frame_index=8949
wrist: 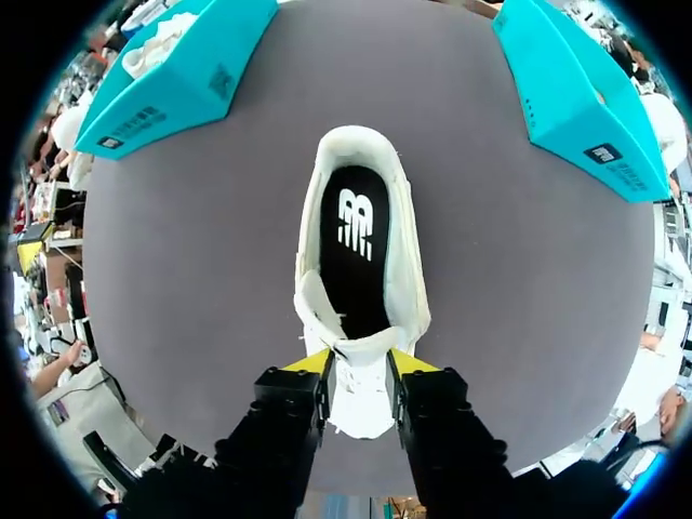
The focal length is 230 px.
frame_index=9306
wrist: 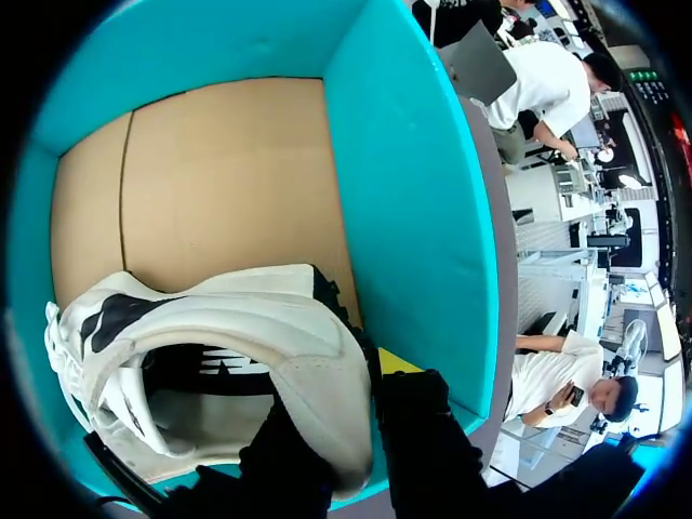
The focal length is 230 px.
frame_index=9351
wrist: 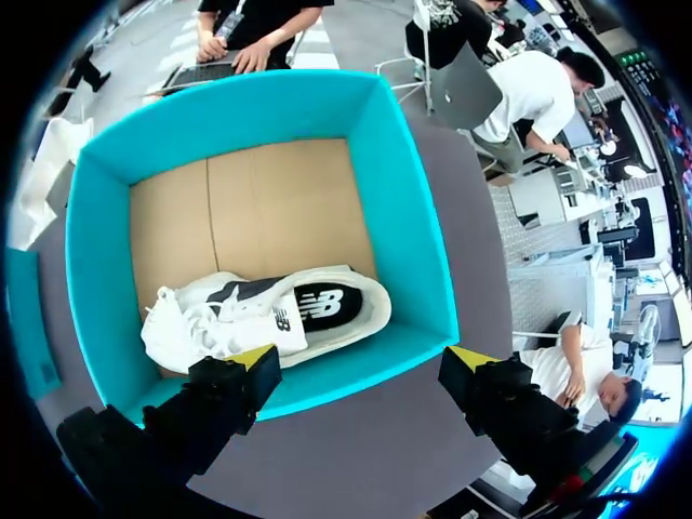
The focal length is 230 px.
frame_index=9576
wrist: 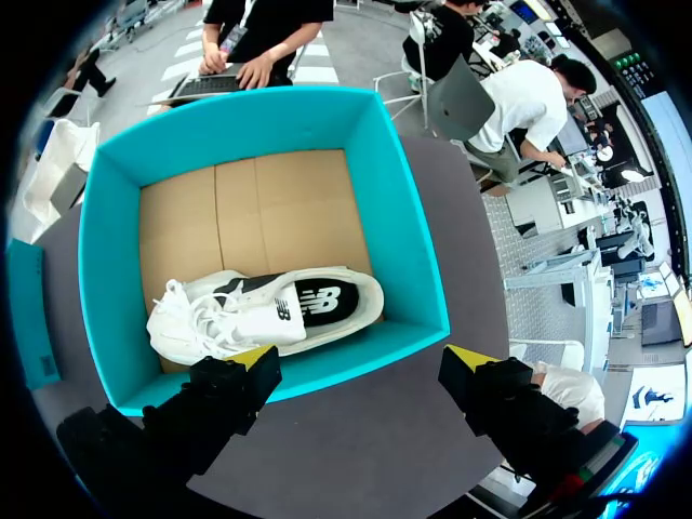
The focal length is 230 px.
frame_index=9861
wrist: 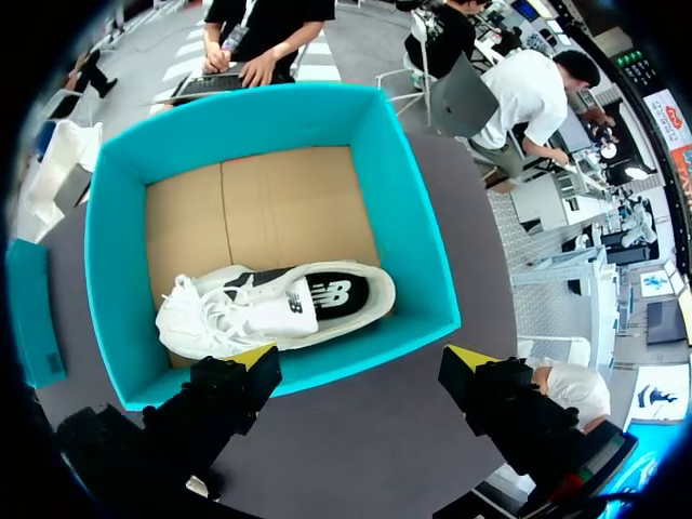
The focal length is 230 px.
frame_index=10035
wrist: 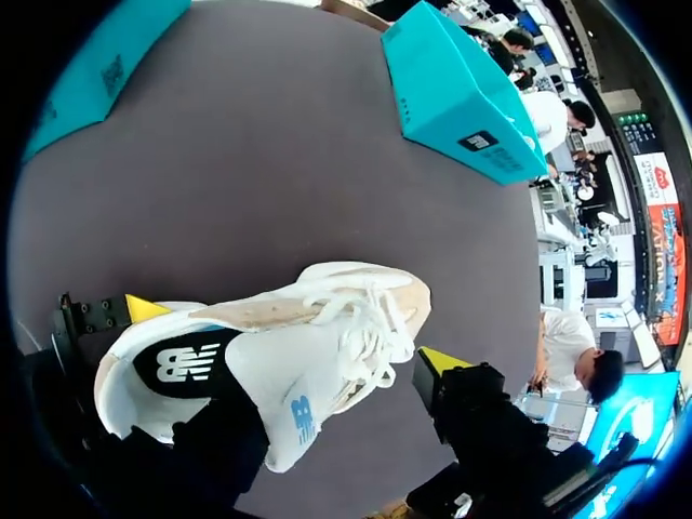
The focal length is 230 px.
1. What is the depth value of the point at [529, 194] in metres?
0.630
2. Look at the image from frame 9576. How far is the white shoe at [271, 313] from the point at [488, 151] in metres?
1.142
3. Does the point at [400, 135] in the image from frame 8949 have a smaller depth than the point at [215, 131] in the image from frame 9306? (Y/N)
N
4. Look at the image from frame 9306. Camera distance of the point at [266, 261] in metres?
0.170
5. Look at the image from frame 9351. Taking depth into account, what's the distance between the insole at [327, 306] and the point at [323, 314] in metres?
0.011
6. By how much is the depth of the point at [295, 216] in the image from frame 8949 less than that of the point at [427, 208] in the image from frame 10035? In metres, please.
0.078
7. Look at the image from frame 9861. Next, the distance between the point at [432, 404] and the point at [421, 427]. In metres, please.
0.051
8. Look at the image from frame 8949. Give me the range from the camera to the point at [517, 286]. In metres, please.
0.231
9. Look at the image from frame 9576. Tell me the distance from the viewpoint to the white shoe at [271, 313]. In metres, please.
0.195
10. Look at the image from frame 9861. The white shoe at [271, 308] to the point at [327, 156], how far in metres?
0.253
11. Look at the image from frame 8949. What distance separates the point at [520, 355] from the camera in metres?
0.239
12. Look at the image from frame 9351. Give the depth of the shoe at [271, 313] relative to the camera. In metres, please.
0.181
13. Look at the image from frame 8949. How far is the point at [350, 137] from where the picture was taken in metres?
0.114
